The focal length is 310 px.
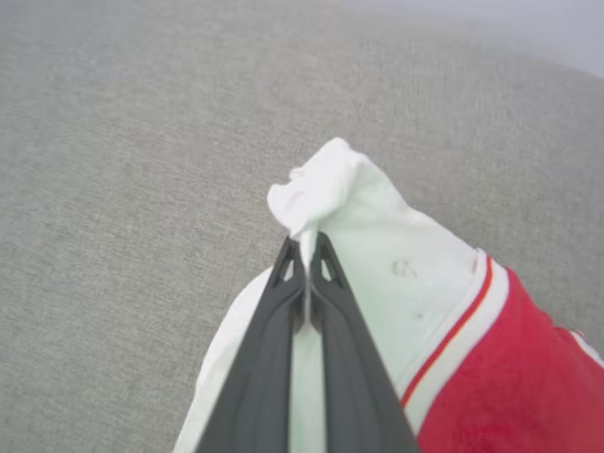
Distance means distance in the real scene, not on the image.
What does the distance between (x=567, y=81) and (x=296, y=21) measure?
227 millimetres

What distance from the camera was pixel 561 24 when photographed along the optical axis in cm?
35.5

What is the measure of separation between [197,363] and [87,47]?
23.8cm

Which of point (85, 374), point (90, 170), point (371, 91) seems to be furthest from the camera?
point (371, 91)

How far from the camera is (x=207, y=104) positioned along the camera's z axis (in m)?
0.21

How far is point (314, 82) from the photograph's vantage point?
0.22 meters

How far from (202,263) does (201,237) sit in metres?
0.01

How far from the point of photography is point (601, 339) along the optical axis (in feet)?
0.59

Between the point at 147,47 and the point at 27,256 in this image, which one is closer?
the point at 27,256

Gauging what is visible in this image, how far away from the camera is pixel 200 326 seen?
169mm

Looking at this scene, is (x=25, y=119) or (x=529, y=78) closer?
(x=25, y=119)

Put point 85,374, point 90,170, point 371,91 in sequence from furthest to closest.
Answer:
1. point 371,91
2. point 90,170
3. point 85,374

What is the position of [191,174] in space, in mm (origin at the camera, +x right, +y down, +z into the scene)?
(-69, -32, 191)

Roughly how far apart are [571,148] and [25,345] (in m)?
0.38

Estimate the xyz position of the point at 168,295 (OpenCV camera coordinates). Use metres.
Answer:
(-0.075, 0.038, 0.172)

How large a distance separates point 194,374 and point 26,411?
0.09 m

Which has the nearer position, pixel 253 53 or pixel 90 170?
pixel 90 170

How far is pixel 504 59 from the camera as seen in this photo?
243mm

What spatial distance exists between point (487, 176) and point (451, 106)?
5.8 cm

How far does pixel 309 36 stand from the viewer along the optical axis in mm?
236

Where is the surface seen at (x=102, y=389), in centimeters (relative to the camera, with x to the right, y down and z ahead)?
(-10.7, 8.7, 16.1)

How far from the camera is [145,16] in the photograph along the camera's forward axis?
9.24 inches

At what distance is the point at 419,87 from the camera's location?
224 mm
